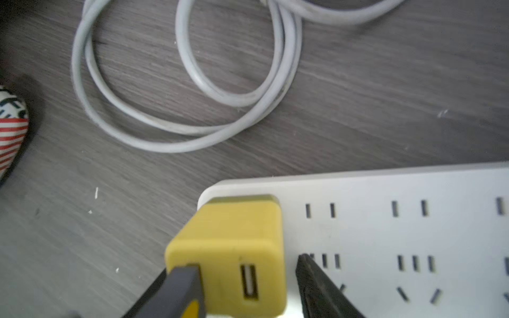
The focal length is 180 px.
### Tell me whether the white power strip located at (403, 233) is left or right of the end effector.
right

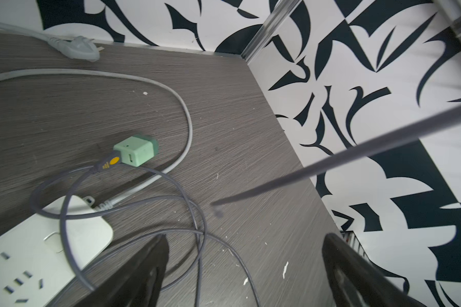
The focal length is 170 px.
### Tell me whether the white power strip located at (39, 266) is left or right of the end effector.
left

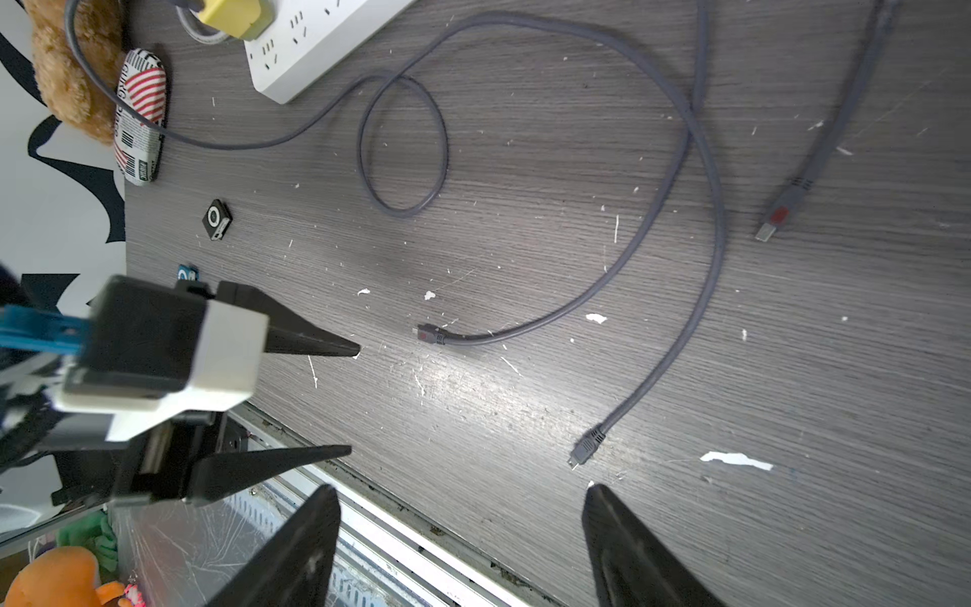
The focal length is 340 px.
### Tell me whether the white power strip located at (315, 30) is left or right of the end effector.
left

